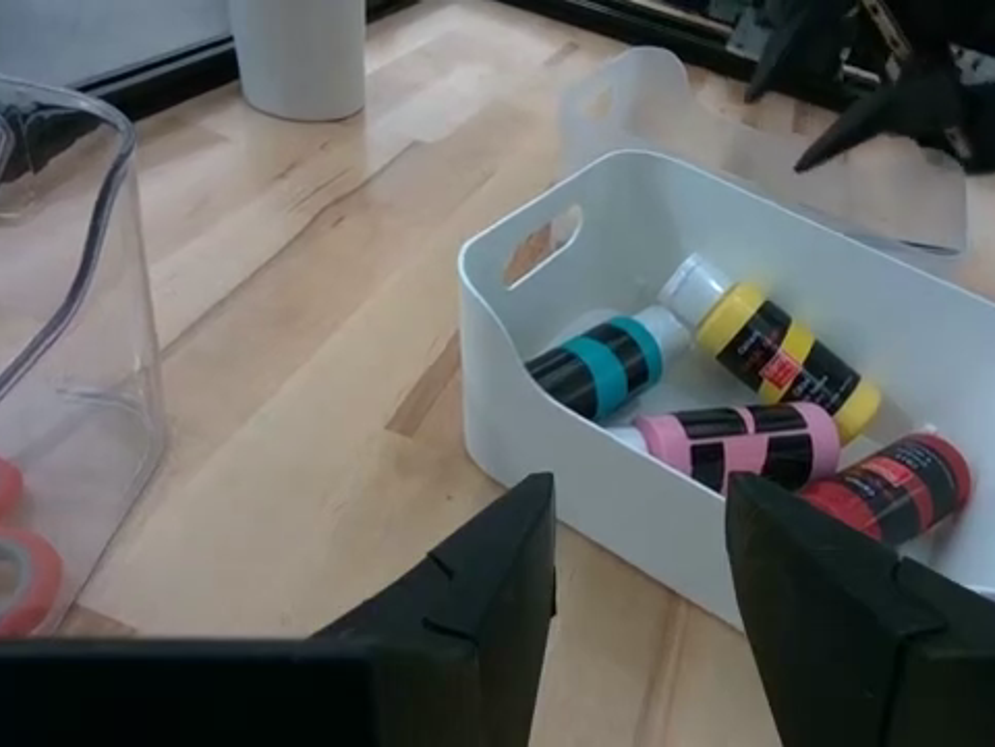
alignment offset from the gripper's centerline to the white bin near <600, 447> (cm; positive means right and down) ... [-0.6, 3.0]
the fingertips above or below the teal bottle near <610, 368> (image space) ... below
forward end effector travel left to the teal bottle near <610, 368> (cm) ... 14.2
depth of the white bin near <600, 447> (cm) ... 19.7
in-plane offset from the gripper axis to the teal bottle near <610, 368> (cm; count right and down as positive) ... [-0.1, 2.7]
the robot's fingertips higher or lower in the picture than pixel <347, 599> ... higher
